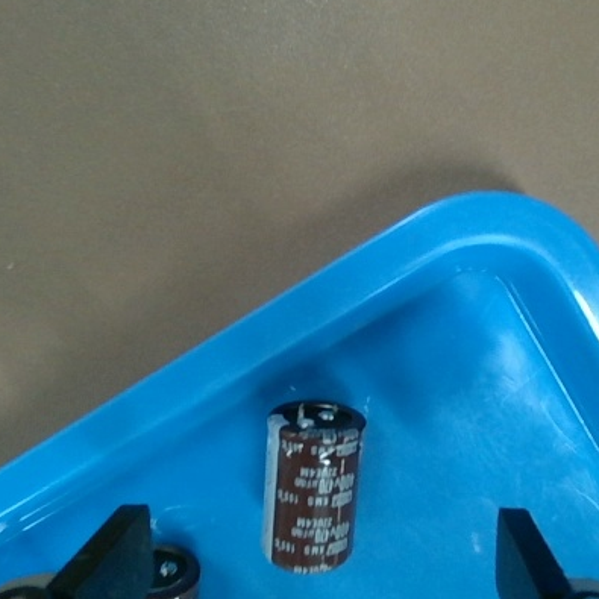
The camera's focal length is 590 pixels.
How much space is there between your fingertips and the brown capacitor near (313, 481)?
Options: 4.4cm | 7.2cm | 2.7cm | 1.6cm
1.6cm
